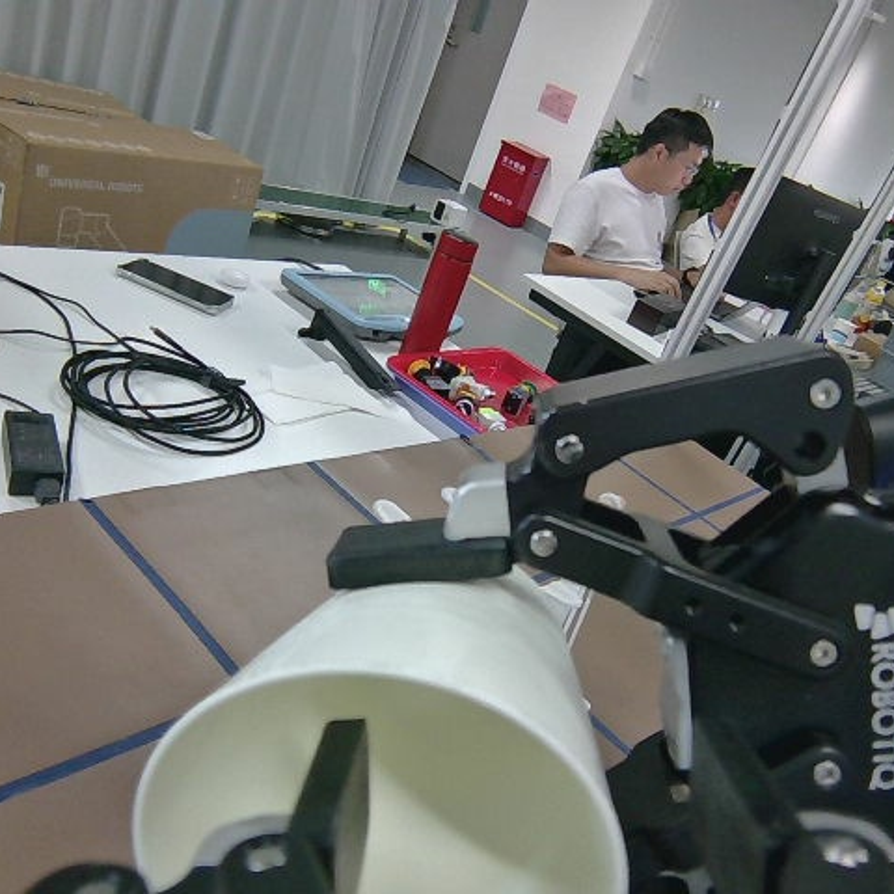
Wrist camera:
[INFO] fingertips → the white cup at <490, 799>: 24 mm.
